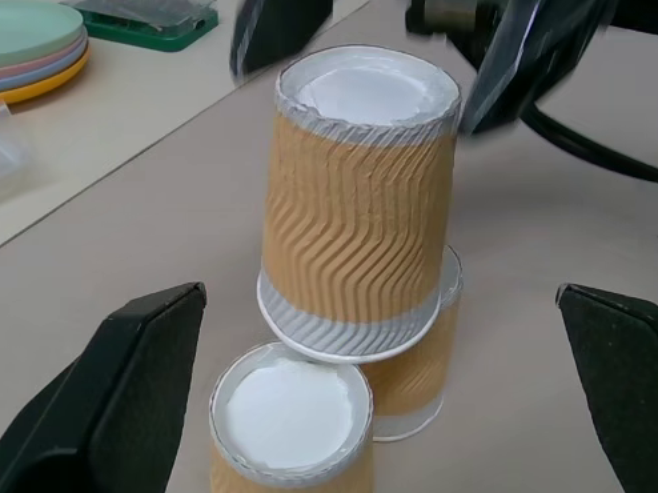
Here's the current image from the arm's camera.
Find the depth of the point at (16,392). I need it in meters. Reply in plain English. -> That's 0.254 m.
Find the depth of the point at (311,239). I need it in meters. Reply in plain English. -> That's 0.159 m.
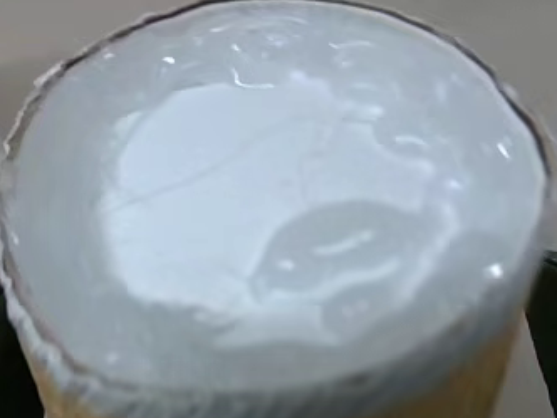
Find the depth of the point at (250,287). I need it in meters. Reply in plain English. -> That's 0.065 m.
Find the depth of the point at (203,299). I need it in meters. Reply in plain English. -> That's 0.064 m.
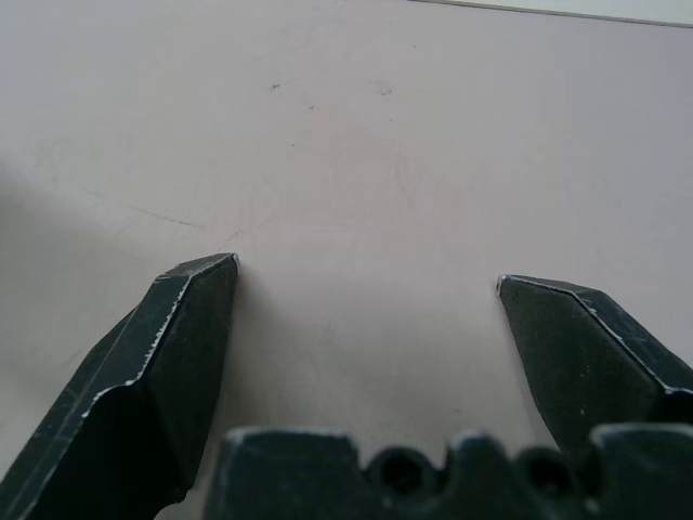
Find the depth of the point at (127,274). I need it in meters. Reply in plain English. -> That's 0.104 m.
Find the depth of the point at (267,378). I need it in meters. Reply in plain English. -> That's 0.092 m.
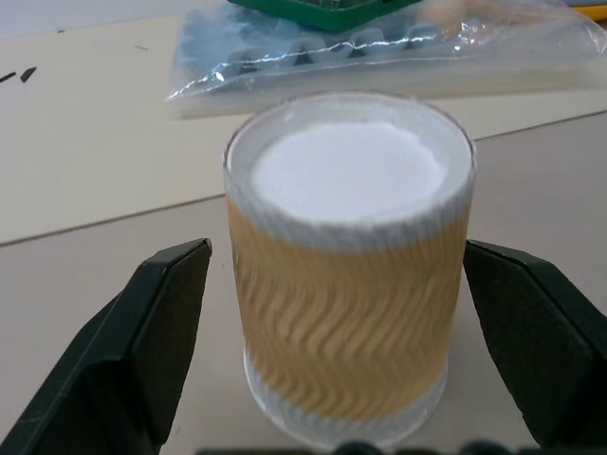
Find the depth of the point at (431,191). I need it in meters. Reply in plain English. -> That's 0.072 m.
Find the depth of the point at (306,280). I need it in meters. Reply in plain English. -> That's 0.073 m.
